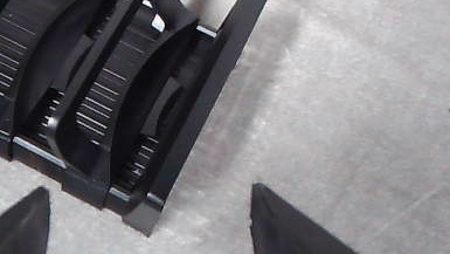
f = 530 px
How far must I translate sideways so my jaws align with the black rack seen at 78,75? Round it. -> left 0.03 metres
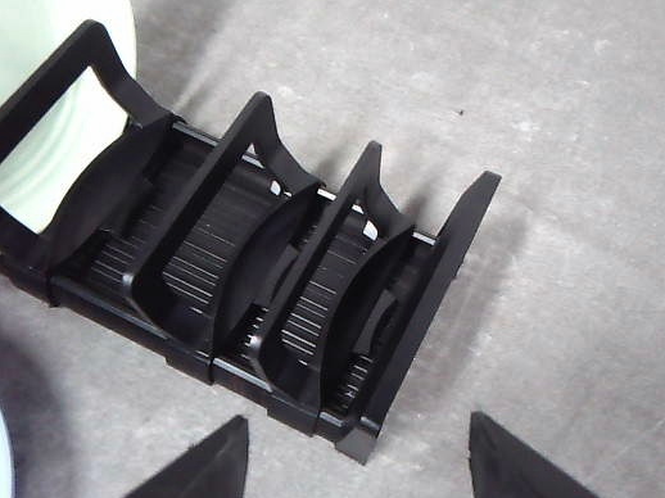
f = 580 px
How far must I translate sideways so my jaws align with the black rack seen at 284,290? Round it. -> left 0.03 metres
